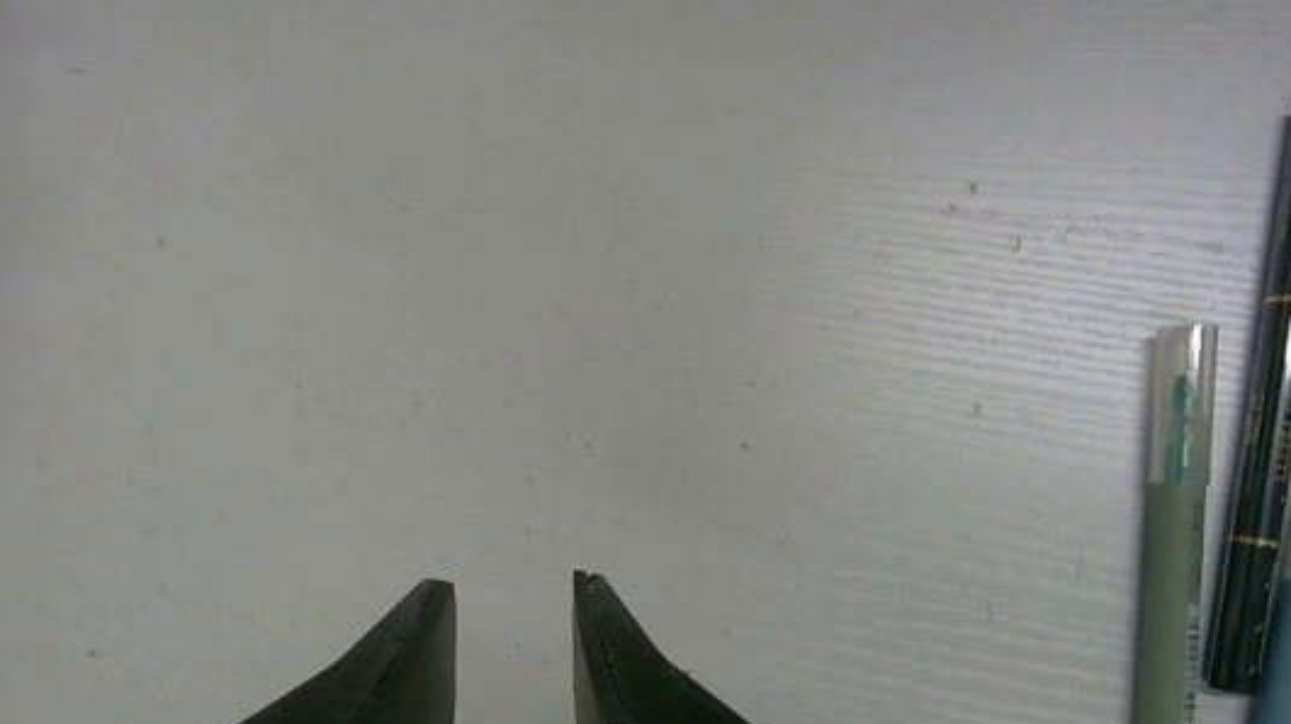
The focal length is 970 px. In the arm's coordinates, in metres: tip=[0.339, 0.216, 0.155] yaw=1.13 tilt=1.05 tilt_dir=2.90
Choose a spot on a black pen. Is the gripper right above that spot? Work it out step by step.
Black pen: at (1272, 397)
Where the gripper would land: (682, 599)
Error right in the picture ≈ 0.143 m
Error up in the picture ≈ 0.044 m
Picture right, in the arm's axes = (cos(yaw), sin(yaw)) = (cos(1.13), sin(1.13)) = (0.427, 0.904)
Picture up, in the arm's axes = (-sin(yaw), cos(yaw)) = (-0.904, 0.427)
Move = error right × picture right + error up × picture up = 0.143 × (0.427, 0.904) + 0.044 × (-0.904, 0.427) = (0.021, 0.148) m
Goal = tip + move = (0.339, 0.216) + (0.021, 0.148) = (0.360, 0.364) m
Distance to move = √(0.021² + 0.148²) = 0.149 m
Lined up (within 0.02 m)? 0.149 ≥ 0.02, so no
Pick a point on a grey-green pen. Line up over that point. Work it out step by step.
Grey-green pen: at (1173, 540)
Where the gripper would land: (682, 599)
Error right in the picture ≈ 0.120 m
Error up in the picture ≈ 0.011 m
Picture right, in the arm's axes = (cos(yaw), sin(yaw)) = (cos(1.13), sin(1.13)) = (0.427, 0.904)
Picture up, in the arm's axes = (-sin(yaw), cos(yaw)) = (-0.904, 0.427)
Move = error right × picture right + error up × picture up = 0.120 × (0.427, 0.904) + 0.011 × (-0.904, 0.427) = (0.041, 0.113) m
Goal = tip + move = (0.339, 0.216) + (0.041, 0.113) = (0.380, 0.329) m
Distance to move = √(0.041² + 0.113²) = 0.120 m
Lined up to begin with (within 0.02 m)? 0.120 ≥ 0.02, so no
